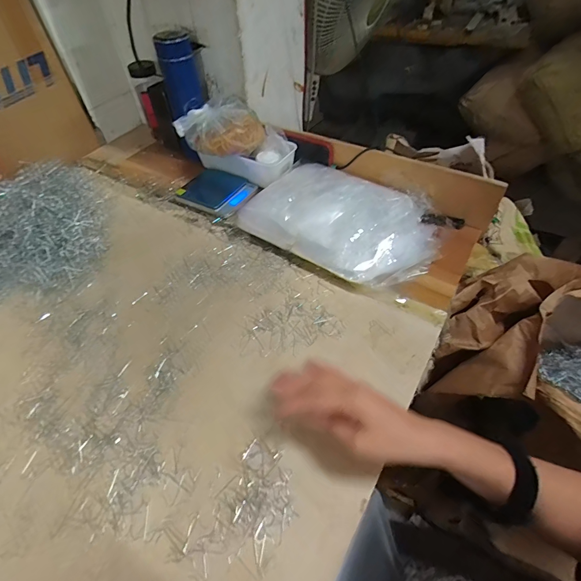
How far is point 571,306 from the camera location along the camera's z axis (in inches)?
23.29

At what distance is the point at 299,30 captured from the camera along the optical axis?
27.46 inches

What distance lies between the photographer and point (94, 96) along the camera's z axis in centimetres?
76.0

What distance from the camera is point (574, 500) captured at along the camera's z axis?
0.317 metres

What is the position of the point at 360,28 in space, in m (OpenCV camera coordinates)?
(0.185, -0.694, 0.942)

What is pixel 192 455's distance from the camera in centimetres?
38.0

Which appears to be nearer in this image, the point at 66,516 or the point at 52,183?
the point at 66,516

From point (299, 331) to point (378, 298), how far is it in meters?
0.123

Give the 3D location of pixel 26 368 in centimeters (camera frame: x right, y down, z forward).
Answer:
(-33.6, 9.9, 45.2)

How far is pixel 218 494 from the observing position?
1.163 ft

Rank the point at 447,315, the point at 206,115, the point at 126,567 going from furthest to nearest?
1. the point at 206,115
2. the point at 447,315
3. the point at 126,567

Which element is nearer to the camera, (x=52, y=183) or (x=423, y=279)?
(x=423, y=279)

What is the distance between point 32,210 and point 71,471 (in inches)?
16.34

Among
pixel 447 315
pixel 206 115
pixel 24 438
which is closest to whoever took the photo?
pixel 24 438

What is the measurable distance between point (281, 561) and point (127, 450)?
193mm

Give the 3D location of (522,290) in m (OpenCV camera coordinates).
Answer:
(0.351, 0.000, 0.539)

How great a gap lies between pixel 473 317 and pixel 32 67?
2.848 feet

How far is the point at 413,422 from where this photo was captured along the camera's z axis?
0.332 metres

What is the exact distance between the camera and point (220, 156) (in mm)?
641

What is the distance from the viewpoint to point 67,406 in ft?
1.366

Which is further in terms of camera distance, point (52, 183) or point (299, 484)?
point (52, 183)

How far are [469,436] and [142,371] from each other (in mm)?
373

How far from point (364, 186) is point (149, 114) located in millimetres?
494
